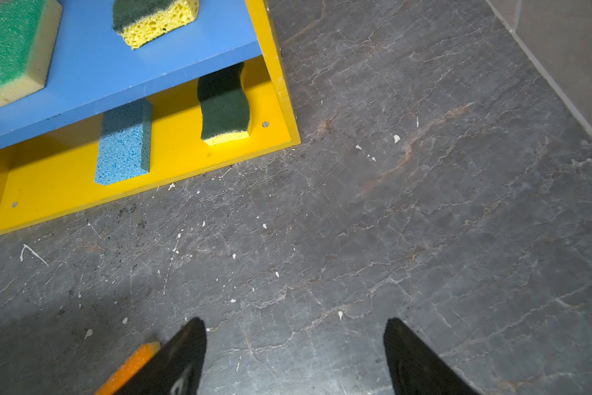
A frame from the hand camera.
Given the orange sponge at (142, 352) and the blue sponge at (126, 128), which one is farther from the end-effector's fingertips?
blue sponge
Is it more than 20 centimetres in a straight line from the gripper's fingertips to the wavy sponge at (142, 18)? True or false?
true
